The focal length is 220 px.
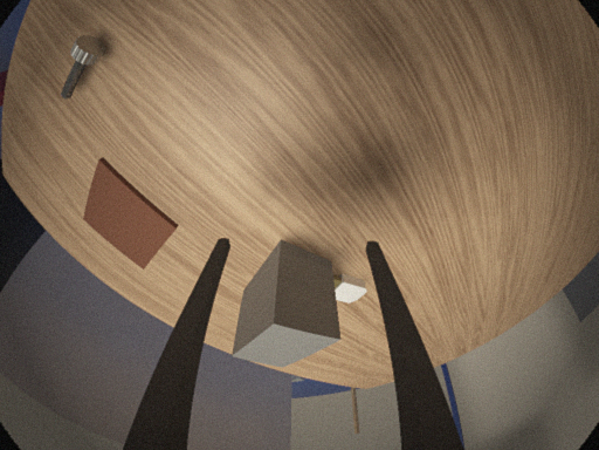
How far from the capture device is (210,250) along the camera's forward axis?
17.2cm

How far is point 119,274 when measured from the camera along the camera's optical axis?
8.01 inches

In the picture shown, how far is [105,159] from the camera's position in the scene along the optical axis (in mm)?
117

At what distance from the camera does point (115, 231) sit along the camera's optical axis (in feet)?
0.505

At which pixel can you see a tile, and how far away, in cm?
[125, 216], 14.4 cm

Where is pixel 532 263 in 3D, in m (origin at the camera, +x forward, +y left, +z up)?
(0.200, -0.353, -0.058)

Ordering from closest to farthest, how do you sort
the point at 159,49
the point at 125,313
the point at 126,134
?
the point at 159,49 → the point at 126,134 → the point at 125,313

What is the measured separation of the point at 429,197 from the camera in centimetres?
14.0

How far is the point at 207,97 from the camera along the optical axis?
0.101 m

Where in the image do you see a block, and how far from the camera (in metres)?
[288, 308], 0.123 metres

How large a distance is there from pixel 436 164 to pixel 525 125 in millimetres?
96

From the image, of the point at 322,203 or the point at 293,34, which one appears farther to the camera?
the point at 322,203

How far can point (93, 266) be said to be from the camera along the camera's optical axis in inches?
7.84

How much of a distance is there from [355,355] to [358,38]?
41.4 centimetres

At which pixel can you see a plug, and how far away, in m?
(349, 287), 0.184 m

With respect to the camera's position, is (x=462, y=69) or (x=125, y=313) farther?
(x=125, y=313)

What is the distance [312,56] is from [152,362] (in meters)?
0.724

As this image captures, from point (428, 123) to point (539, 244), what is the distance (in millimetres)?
275

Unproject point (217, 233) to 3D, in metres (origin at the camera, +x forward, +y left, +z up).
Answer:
(0.161, 0.062, -0.007)

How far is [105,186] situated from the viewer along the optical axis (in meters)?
0.126
